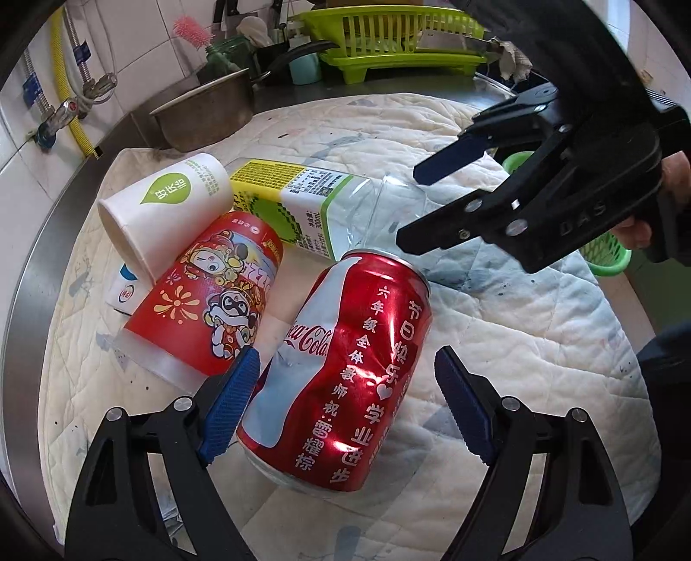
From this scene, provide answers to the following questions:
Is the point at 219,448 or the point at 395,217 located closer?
the point at 219,448

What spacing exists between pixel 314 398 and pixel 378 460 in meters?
0.073

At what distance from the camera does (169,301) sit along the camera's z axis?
4.24 inches

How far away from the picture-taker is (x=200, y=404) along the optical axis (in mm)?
72

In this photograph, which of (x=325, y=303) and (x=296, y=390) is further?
(x=325, y=303)

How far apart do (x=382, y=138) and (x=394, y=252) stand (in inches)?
6.71

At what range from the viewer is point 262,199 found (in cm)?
17.2

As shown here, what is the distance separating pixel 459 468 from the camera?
0.374 feet

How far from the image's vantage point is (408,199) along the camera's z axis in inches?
8.76

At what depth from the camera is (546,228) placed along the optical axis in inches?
2.82

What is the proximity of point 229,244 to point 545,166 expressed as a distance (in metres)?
0.163

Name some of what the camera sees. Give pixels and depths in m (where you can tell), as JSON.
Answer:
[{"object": "bottle", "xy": [302, 202], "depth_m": 0.158}, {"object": "dented red Coca-Cola can", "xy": [345, 370], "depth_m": 0.097}, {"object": "green dish rack", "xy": [388, 39]}]

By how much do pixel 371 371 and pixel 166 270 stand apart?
12.2 centimetres

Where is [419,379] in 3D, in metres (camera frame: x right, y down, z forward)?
(0.043, 0.060, 0.147)

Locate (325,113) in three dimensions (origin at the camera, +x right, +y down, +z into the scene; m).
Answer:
(-0.033, -0.244, 0.338)

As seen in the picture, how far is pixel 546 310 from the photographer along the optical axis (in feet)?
0.508

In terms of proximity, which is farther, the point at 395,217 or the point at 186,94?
the point at 186,94

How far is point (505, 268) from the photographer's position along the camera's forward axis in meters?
0.176
